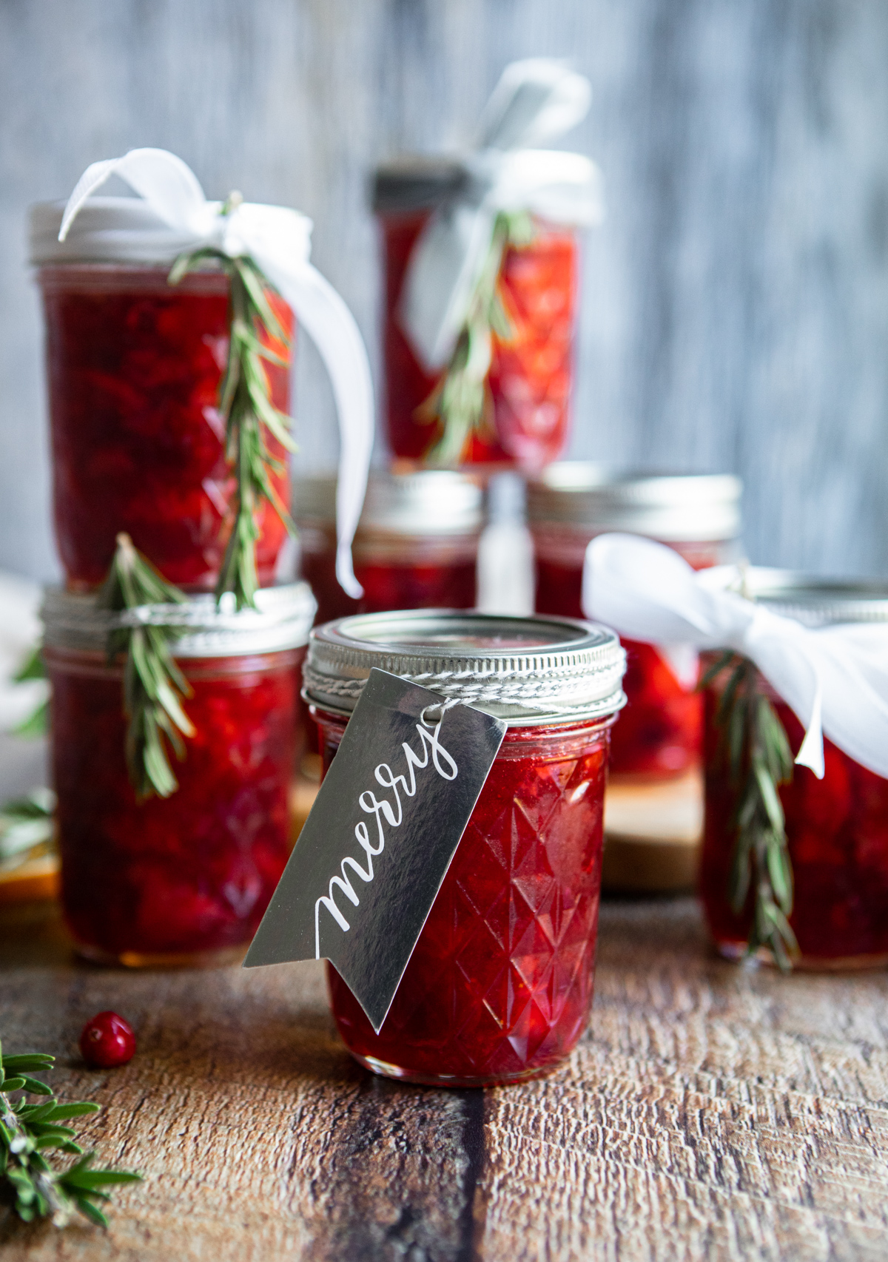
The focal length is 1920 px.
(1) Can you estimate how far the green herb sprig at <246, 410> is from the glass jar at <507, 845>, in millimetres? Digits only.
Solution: 126
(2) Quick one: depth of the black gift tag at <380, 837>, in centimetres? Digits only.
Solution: 41.6
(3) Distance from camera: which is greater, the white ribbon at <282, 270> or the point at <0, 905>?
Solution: point at <0, 905>
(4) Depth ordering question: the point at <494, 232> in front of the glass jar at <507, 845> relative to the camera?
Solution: No.
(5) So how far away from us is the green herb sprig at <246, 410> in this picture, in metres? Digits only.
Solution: 0.467
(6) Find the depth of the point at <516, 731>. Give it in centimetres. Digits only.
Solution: 42.2
